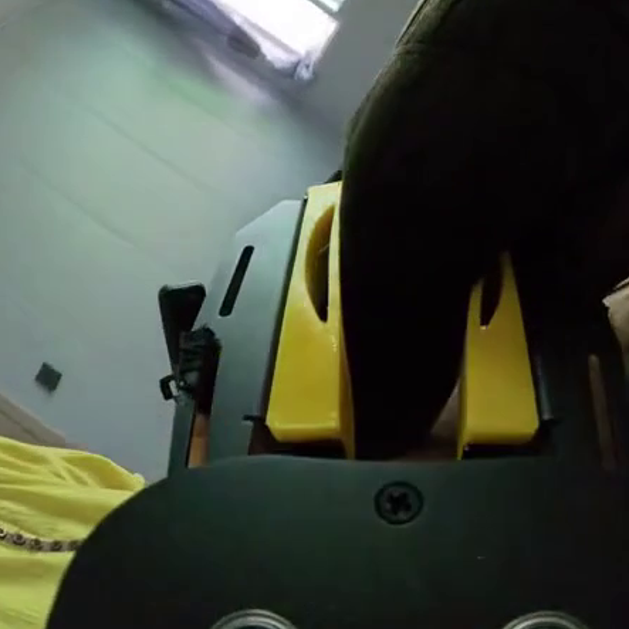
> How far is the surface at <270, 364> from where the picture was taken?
3.1 inches.
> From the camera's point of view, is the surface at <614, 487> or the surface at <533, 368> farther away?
The surface at <533, 368>.
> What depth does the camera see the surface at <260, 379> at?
3.0 inches.
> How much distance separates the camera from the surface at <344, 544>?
2.0 inches.
